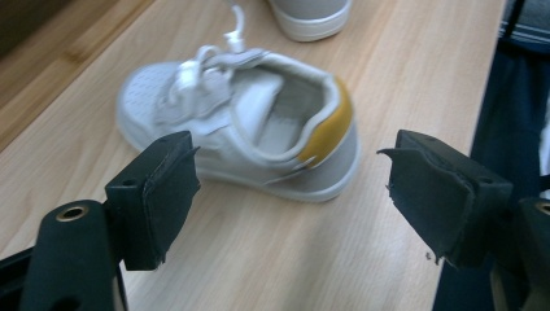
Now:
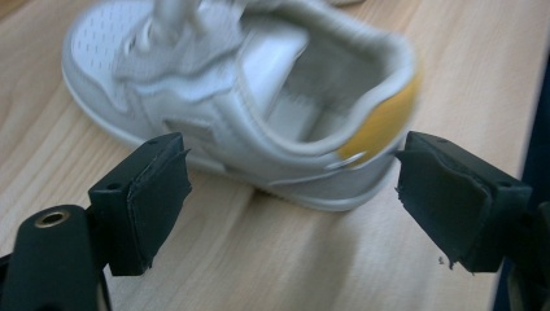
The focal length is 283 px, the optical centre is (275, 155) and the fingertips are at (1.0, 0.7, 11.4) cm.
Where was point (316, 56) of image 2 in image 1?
[293, 90]
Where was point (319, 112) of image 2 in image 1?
[300, 128]
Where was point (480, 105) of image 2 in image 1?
[435, 108]
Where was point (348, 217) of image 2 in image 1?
[329, 205]
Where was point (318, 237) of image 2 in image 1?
[308, 224]
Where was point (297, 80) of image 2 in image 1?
[283, 108]
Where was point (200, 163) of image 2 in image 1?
[216, 175]
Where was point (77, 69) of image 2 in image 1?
[127, 118]
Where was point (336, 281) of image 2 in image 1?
[326, 264]
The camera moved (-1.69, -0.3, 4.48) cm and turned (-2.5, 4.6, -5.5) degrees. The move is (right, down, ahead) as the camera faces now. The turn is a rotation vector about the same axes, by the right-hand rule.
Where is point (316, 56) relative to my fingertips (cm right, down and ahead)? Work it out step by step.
Match in image 1: (293, 90)
Lens distortion: small
Without the rotation = (293, 90) rotated by (2.5, -4.6, 5.5) degrees = (277, 78)
Parallax in x = 277 − 316 = -39 px
Pixels from centre = 277 − 275 = 2 px
Depth = (focal length × move right − pixels from centre × move ahead) ÷ parallax = (283 × (-1.69) − 2 × 4.48) ÷ (-39) = (-478.27 − 8.96) ÷ (-39) = -487.23 ÷ (-39) = 12.5 cm
Right of the camera = (x − centre x) × depth ÷ focal length = (316 − 275) × 12.5 ÷ 283 = 1.8 cm
Down from the camera = (y − centre y) × depth ÷ focal length = (56 − 155) × 12.5 ÷ 283 = -4.4 cm
From the fingertips = (right, down, depth) − fingertips = (1.8, -4.4, 12.5) − (1.0, 0.7, 11.4) = (0.8, -5.1, 1.1) cm
Between the fingers? no
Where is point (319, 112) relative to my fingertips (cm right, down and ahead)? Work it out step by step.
Match in image 1: (300, 128)
Lens distortion: small
Without the rotation = (300, 128) rotated by (2.5, -4.6, 5.5) degrees = (280, 117)
Parallax in x = 280 − 319 = -39 px
Pixels from centre = 280 − 275 = 5 px
Depth = (focal length × move right − pixels from centre × move ahead) ÷ parallax = (283 × (-1.69) − 5 × 4.48) ÷ (-39) = (-478.27 − 22.4) ÷ (-39) = -500.67 ÷ (-39) = 12.8 cm
Right of the camera = (x − centre x) × depth ÷ focal length = (319 − 275) × 12.8 ÷ 283 = 2.0 cm
Down from the camera = (y − centre y) × depth ÷ focal length = (112 − 155) × 12.8 ÷ 283 = -1.9 cm
From the fingertips = (right, down, depth) − fingertips = (2.0, -1.9, 12.8) − (1.0, 0.7, 11.4) = (1.0, -2.6, 1.4) cm
Between the fingers? no
